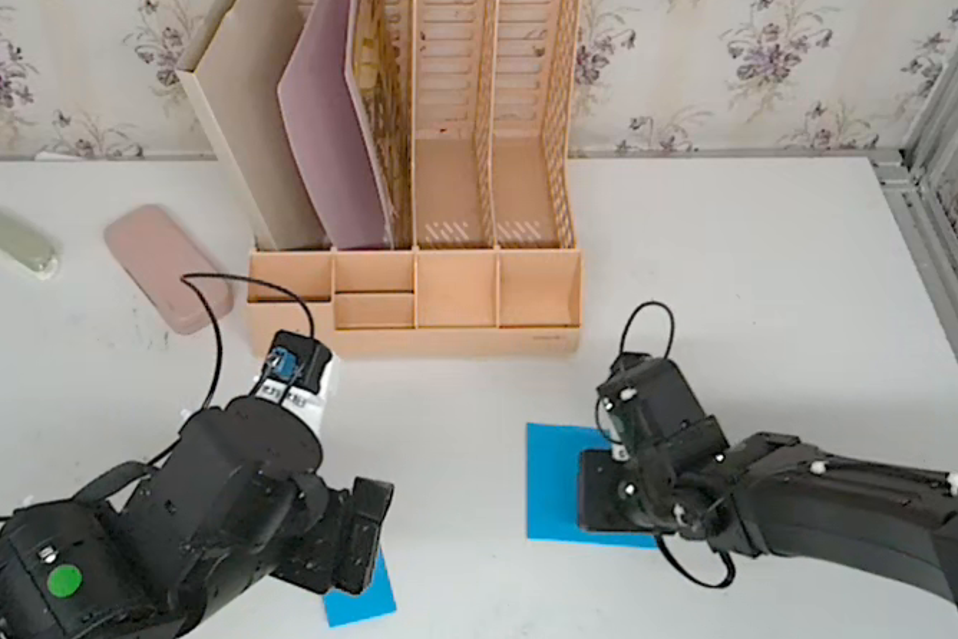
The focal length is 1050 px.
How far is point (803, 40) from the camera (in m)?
1.173
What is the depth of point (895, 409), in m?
1.019
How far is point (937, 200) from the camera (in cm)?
126.8
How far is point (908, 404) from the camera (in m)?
1.022
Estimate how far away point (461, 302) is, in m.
1.045
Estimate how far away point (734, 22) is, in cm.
115.0
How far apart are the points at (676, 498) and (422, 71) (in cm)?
62.9
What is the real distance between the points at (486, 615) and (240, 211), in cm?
43.3
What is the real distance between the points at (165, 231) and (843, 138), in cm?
81.5
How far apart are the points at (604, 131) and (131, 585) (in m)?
0.913
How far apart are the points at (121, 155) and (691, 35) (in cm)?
67.8
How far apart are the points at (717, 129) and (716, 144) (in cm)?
1.9
